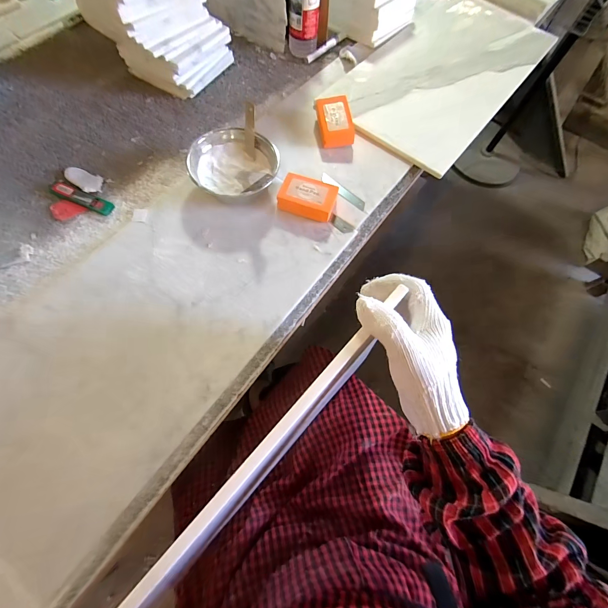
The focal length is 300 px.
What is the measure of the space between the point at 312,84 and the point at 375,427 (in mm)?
702

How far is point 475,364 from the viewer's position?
1.332 m

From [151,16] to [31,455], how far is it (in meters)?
0.697

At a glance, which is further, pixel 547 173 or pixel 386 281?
pixel 547 173

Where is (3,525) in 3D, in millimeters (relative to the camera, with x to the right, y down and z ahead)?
(-343, 252, 346)

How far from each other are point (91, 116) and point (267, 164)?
377 mm

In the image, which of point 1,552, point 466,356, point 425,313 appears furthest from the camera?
point 466,356

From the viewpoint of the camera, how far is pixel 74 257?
0.469 meters

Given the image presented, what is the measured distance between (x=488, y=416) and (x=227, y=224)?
133.1 cm

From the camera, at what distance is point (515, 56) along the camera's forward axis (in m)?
0.720

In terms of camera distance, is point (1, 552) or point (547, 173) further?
point (547, 173)

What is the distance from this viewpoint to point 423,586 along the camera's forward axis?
358 millimetres

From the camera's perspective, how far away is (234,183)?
0.516 m

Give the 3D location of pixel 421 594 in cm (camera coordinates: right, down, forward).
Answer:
(13.6, 33.6, 35.1)

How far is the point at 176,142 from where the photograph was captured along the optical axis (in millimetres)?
580

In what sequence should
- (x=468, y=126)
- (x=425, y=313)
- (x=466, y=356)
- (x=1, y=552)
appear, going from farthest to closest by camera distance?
(x=466, y=356) > (x=468, y=126) > (x=1, y=552) > (x=425, y=313)

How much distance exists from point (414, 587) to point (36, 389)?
527 millimetres

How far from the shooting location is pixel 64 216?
500 mm

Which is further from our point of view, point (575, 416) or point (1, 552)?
point (575, 416)

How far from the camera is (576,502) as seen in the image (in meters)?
0.830

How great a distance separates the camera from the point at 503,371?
4.186ft

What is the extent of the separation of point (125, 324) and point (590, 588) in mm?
552

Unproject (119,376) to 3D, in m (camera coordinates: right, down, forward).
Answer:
(-0.246, 0.096, 0.405)
